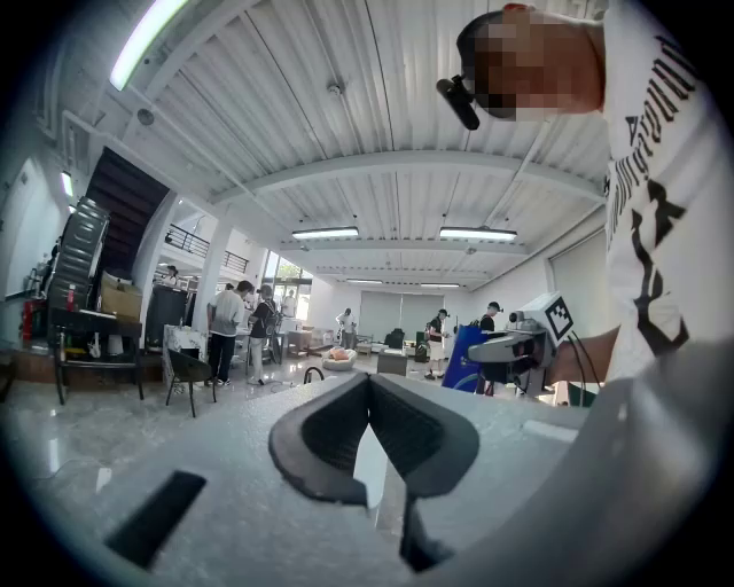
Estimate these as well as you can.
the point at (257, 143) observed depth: 133 cm
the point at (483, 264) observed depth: 402 cm
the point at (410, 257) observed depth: 416 cm
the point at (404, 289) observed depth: 512 cm
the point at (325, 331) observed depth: 506 cm
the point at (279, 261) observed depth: 527 cm
